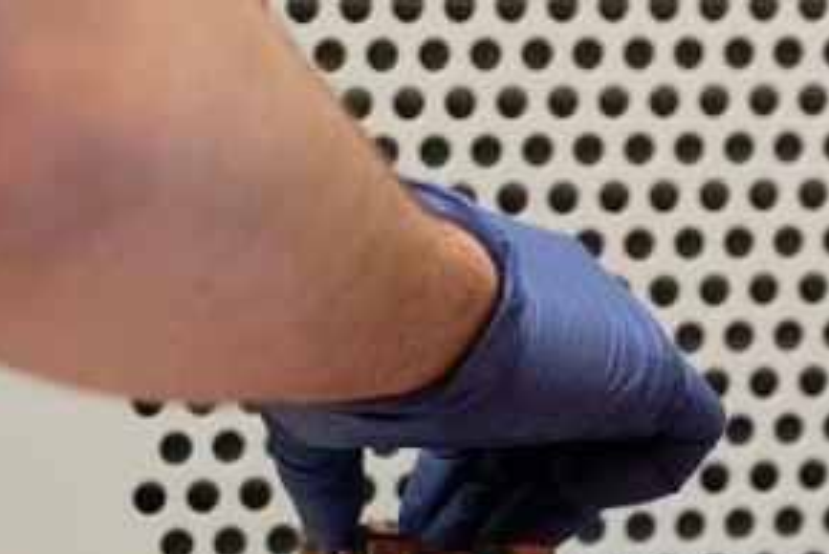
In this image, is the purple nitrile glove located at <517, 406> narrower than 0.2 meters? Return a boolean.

true

